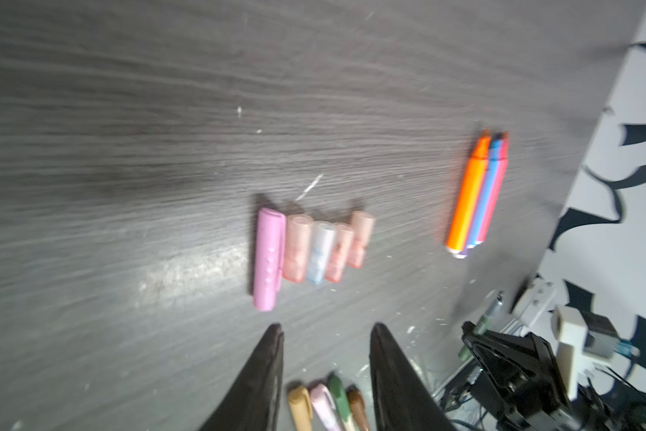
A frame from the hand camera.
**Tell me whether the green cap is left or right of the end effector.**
Hmm, right.

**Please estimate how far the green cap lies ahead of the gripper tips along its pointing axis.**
0.072 meters along the approach axis.

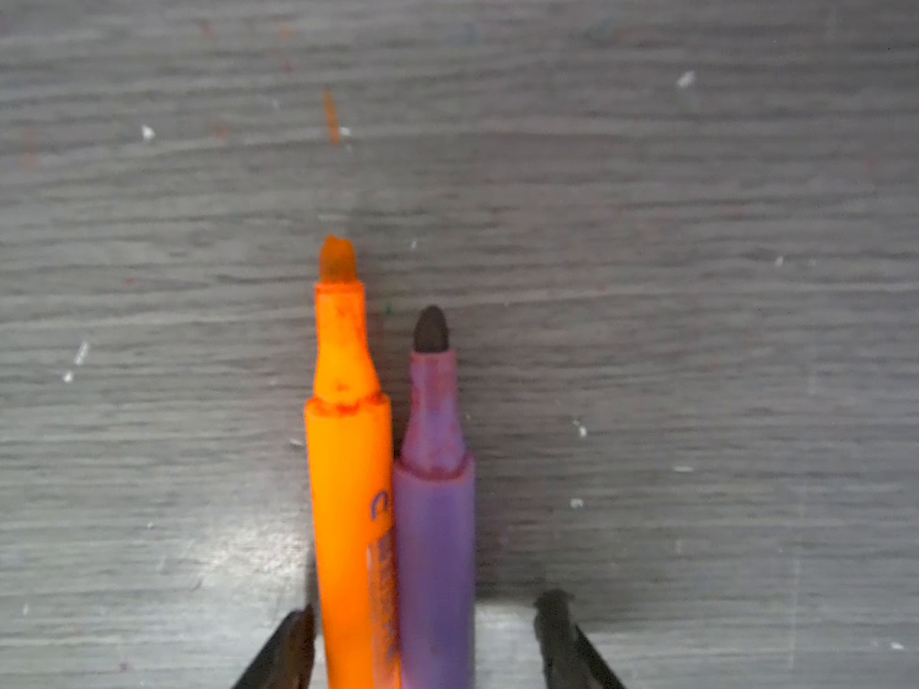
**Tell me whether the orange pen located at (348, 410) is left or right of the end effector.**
Hmm, left.

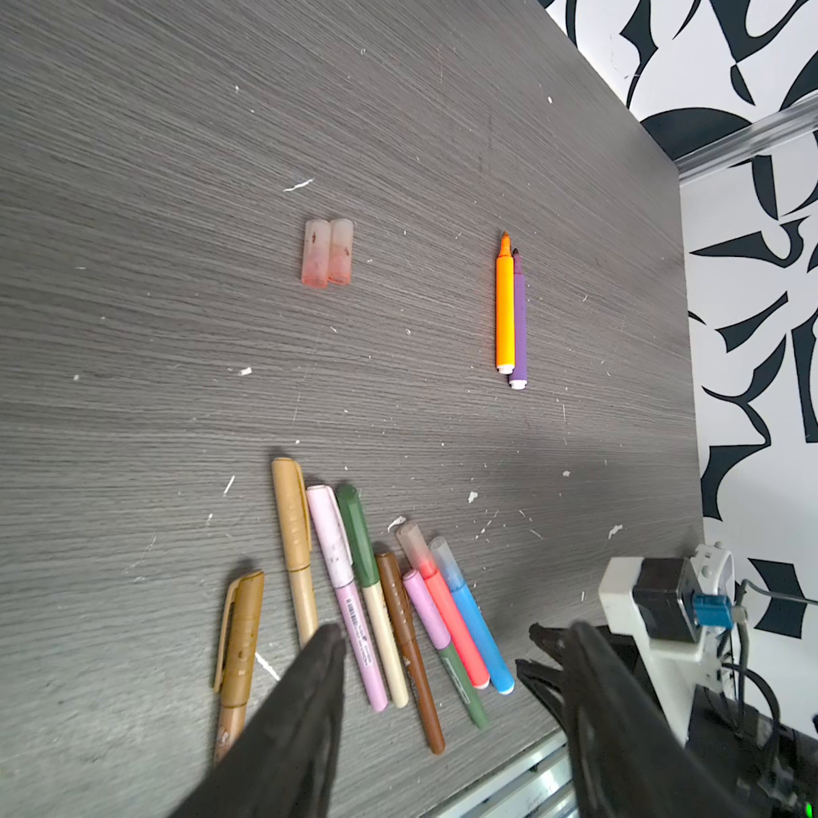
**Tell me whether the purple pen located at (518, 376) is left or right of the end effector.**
Hmm, right.

